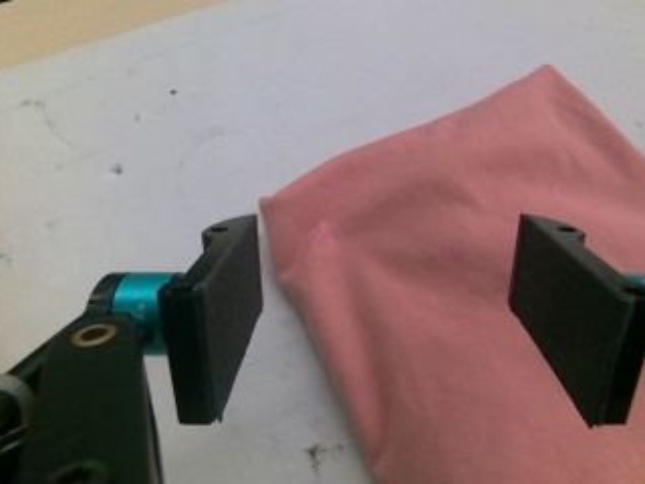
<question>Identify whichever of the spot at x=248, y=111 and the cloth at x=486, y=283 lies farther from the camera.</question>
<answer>The spot at x=248, y=111.</answer>
